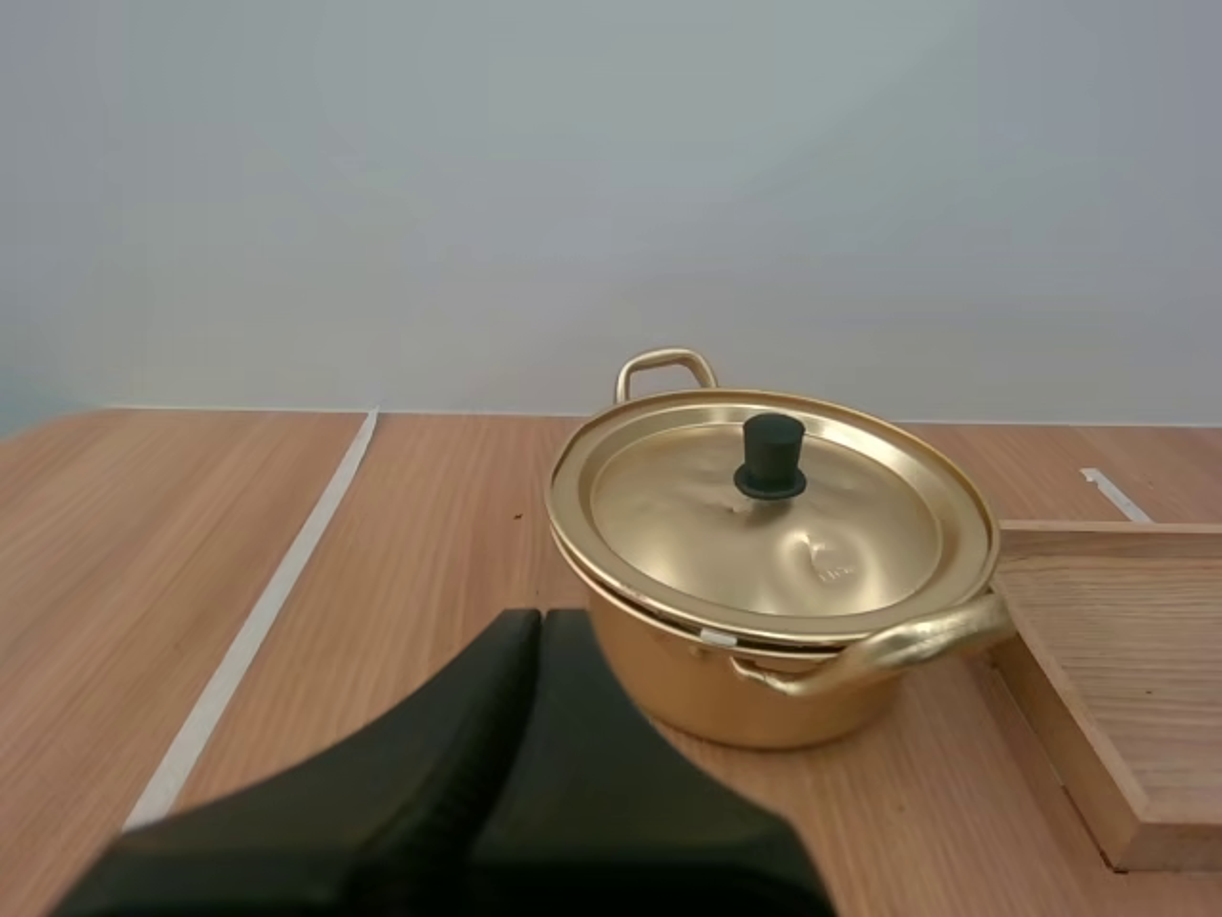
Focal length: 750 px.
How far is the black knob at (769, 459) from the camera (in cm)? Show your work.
Physical span ≈ 3.2 cm
Edges: (769, 413), (769, 499)
Span in pixels = 499 - 413 = 86 px
Distance from the camera = focal length * physical span / span in pixels = 750 * 3.2 / 86 = 27.9 cm
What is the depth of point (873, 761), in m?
0.268
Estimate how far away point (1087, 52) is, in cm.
38.7
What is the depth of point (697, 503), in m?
0.278
